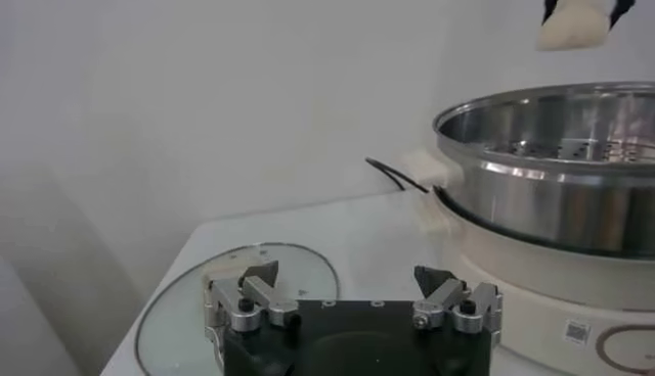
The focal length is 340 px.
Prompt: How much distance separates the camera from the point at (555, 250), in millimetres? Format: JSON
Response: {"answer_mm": 262}

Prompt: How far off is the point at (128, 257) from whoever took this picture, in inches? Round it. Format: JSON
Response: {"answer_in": 31}

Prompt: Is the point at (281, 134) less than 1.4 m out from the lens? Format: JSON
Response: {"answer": true}

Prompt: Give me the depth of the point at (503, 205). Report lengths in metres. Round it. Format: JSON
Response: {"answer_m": 0.28}

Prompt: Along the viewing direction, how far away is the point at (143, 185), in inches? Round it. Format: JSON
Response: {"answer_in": 28}

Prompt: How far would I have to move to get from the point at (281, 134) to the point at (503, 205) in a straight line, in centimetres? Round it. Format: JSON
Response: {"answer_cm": 48}

